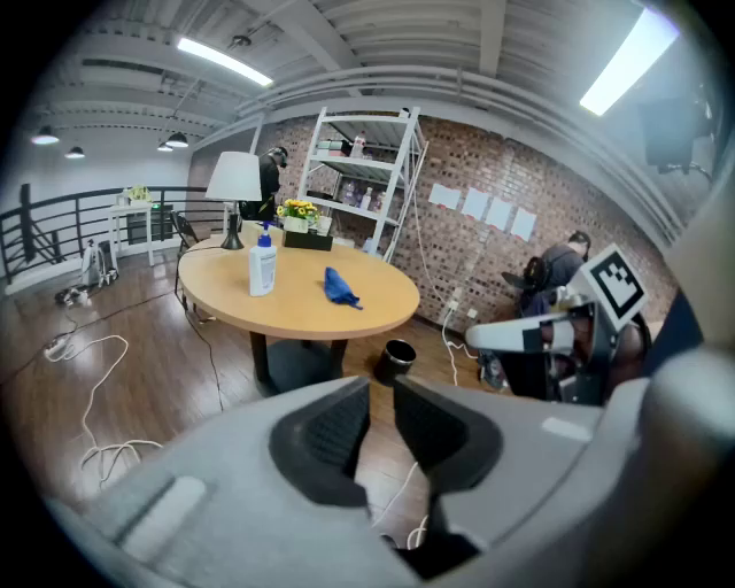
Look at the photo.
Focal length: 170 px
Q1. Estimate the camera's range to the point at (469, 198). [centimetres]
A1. 151.6 centimetres

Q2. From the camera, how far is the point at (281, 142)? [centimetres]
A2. 210.7 centimetres

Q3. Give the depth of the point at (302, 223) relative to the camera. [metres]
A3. 0.809 metres

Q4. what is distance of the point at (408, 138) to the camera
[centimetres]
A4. 105.4 centimetres

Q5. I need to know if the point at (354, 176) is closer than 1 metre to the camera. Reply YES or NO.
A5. NO

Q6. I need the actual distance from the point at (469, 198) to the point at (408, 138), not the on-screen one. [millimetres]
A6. 869 millimetres

